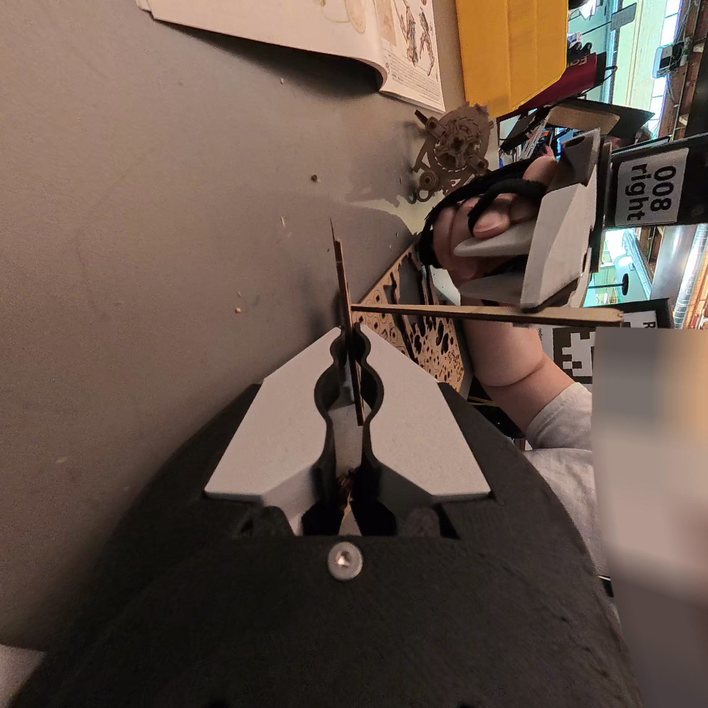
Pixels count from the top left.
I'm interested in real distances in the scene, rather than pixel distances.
**Judging from the image, how far is the point at (100,240) from the point at (122,464)? Answer in a sentence.**
The distance of the point at (100,240) from the point at (122,464) is about 56 mm.

**What is the distance between the point at (73,232) and the point at (330,443), measured point to point? Answer in a sentence.**
A string stretched from the point at (73,232) to the point at (330,443) would measure 77 mm.

**depth from camera for the point at (474,354)
Answer in a sentence.**
The z-distance from the camera to the point at (474,354) is 415 mm.

**Camera distance of the point at (330,443)? Answer in a sentence.**
Seen from the camera, the point at (330,443) lies at a depth of 75 mm.

**What is the distance between the point at (132,460) and the point at (673,228), measured point to point? Answer in a sentence.**
The estimated distance from the point at (673,228) to the point at (132,460) is 7544 mm.

**For the point at (100,240) and the point at (673,228), whose distance to the camera is larger? Answer in a sentence.**
Seen from the camera, of the point at (100,240) and the point at (673,228) the further one is the point at (673,228).

**Depth reading at the point at (122,464)? Answer in a sentence.**
The point at (122,464) sits 76 mm from the camera.

